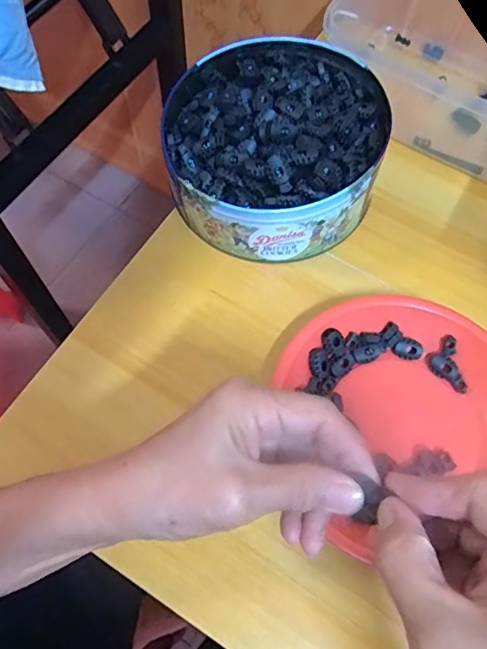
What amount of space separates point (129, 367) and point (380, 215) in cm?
26.1

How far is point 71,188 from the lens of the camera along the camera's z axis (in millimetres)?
1136

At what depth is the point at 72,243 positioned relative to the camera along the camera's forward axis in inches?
44.07

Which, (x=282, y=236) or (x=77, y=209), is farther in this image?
(x=77, y=209)

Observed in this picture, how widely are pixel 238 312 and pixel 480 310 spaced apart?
0.680ft

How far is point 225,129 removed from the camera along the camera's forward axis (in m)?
0.417

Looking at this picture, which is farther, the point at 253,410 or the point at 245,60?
the point at 245,60

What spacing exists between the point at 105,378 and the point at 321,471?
21.5 cm

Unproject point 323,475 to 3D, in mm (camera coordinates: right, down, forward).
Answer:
(38, 72, 240)

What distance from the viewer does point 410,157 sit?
48.9 centimetres

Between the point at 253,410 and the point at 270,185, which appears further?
the point at 270,185

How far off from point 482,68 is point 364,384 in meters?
0.387

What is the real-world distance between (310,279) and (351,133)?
12.6 cm

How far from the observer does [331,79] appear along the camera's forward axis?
1.510ft

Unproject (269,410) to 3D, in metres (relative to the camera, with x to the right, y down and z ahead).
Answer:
(0.012, 0.040, 0.235)

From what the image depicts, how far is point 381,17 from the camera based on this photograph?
1.732ft

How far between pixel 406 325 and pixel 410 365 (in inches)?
1.28

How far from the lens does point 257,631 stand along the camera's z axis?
33.1 centimetres

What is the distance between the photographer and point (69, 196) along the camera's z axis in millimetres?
1143

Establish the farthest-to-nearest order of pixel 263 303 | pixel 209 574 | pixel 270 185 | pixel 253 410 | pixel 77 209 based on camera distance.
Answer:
pixel 77 209 > pixel 263 303 > pixel 270 185 > pixel 209 574 > pixel 253 410

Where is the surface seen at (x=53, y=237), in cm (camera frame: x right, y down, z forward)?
(-41.8, -19.1, 110.3)

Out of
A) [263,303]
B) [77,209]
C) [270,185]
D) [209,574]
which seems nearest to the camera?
[209,574]

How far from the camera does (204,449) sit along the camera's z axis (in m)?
0.229
